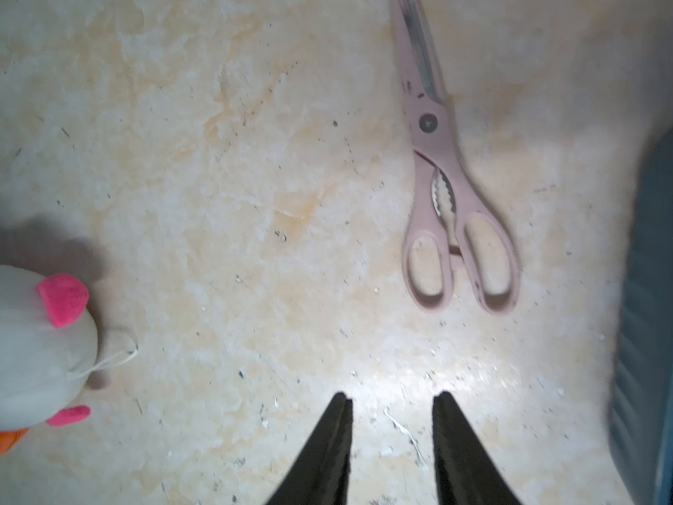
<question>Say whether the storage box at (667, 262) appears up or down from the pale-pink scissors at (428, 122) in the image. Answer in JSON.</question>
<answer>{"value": "down"}</answer>
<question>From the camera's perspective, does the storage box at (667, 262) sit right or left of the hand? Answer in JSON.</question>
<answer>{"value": "right"}</answer>
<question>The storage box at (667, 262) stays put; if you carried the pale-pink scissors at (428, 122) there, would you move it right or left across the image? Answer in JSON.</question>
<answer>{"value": "right"}</answer>
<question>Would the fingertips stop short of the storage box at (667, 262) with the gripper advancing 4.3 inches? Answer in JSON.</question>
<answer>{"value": false}</answer>
